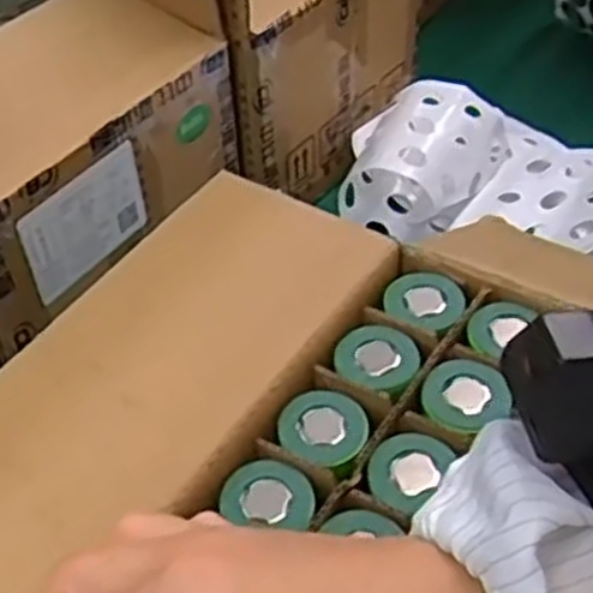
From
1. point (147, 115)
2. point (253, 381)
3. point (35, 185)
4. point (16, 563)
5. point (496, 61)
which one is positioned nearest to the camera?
point (16, 563)

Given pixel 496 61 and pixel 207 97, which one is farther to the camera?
pixel 496 61

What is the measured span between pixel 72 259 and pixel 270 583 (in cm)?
28.9

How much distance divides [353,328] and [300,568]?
0.15m

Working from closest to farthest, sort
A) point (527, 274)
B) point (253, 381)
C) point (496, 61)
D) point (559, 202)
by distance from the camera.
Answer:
1. point (253, 381)
2. point (527, 274)
3. point (559, 202)
4. point (496, 61)

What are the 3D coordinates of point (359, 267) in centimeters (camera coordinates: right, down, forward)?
(2.6, -1.2, 38.4)

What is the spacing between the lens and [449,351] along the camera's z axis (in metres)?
0.36

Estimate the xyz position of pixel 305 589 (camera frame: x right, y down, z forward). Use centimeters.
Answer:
(0.2, 7.3, 23.3)

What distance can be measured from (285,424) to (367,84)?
356mm

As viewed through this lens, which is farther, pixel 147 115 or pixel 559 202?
pixel 559 202

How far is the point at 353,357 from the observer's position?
0.36 meters

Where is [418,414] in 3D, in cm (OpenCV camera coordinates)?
(4.4, 4.3, 34.1)

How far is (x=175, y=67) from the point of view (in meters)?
0.49

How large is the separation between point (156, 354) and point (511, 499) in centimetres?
17.1

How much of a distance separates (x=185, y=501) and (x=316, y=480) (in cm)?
4.7

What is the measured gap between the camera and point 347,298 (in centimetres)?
37.3

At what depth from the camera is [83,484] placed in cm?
31.8

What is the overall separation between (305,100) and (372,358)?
0.883ft

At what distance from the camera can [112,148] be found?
0.47 meters

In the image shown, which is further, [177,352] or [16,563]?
[177,352]

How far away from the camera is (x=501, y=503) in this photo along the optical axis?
0.23 m

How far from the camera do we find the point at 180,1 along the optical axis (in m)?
0.51

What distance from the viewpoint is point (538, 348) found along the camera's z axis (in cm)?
22.6
